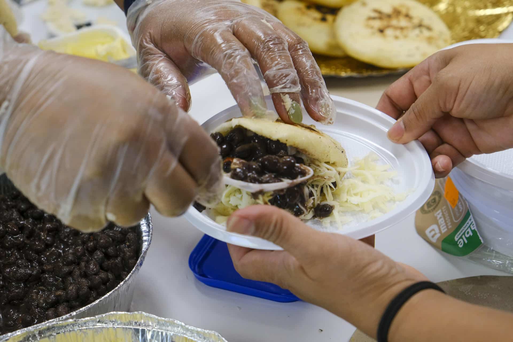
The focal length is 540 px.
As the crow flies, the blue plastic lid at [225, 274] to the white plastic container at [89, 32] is forty centimetres.
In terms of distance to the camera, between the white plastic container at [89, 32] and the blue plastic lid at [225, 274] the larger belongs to the white plastic container.
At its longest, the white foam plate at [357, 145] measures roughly twenty centimetres.
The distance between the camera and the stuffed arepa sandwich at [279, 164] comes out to thirty-nine centimetres.
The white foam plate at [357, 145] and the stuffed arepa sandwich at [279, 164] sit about eleven centimetres from each other.
